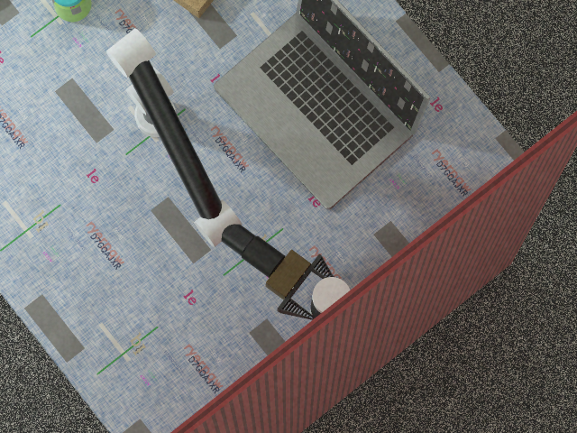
Query: What's the range from the camera to the laptop seen at column 325, row 99? Measure in meters. Just the number.
Result: 3.9
Query: Compute the depth of point column 385, row 109 in camera coordinates. Measure in meters. Just the number.
Result: 3.9
Query: How far is the laptop seen at column 325, row 99 located from point column 121, row 65? Measure in meters. Just the number.
Result: 0.5
